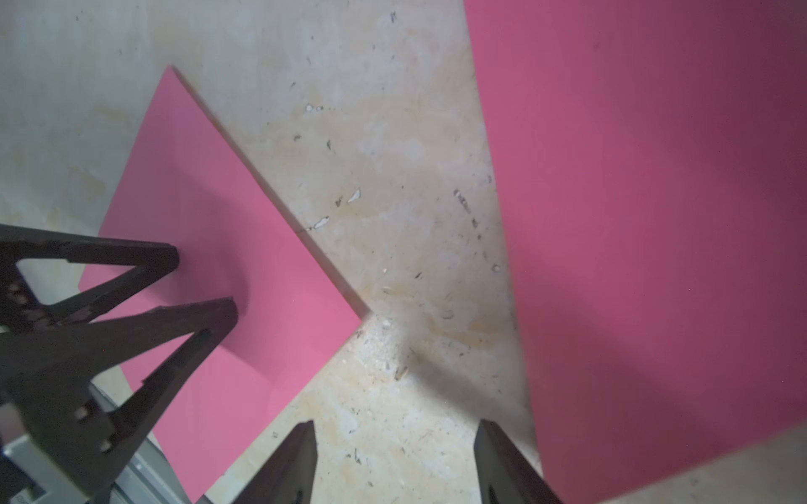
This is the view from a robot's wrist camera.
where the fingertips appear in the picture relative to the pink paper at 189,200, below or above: Below.
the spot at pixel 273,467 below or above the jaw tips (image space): Below.
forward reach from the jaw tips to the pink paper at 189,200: 0.10 meters.
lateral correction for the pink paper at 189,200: Left.
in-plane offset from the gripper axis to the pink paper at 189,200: Left by 0.13 meters, then up by 0.05 meters.
